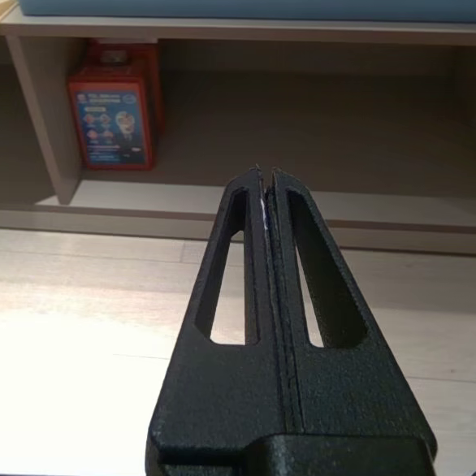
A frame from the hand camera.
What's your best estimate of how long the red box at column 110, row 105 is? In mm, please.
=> 196 mm
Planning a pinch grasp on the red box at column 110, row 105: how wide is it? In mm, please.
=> 139 mm
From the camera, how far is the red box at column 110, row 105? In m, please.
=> 0.939 m
